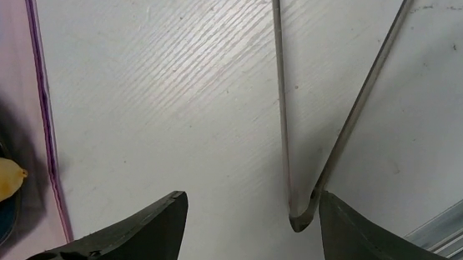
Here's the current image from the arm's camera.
the dark blue leaf-shaped dish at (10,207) left-right relation to gripper:
Left.
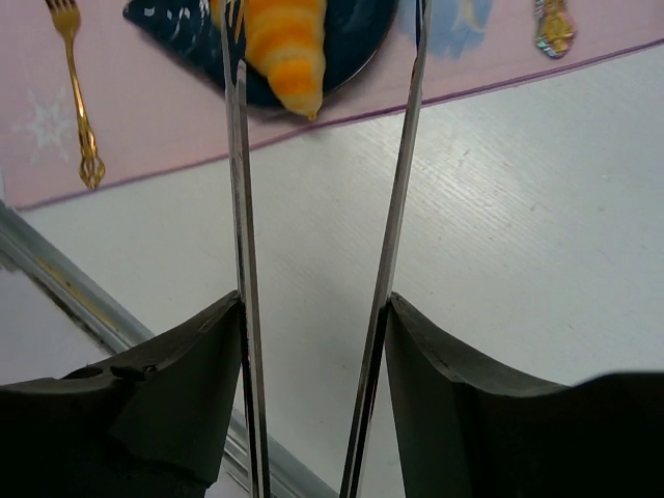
the dark blue leaf-shaped dish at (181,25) left-right relation to gripper:
Left.
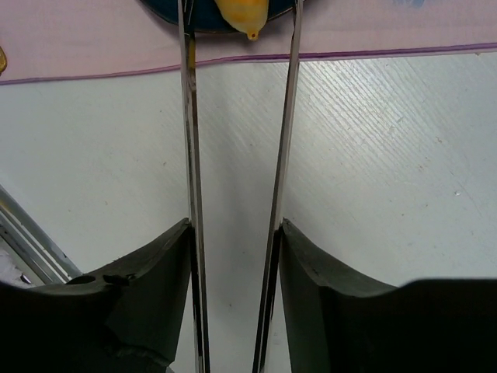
the blue dish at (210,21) left-right relation to gripper:
Left.
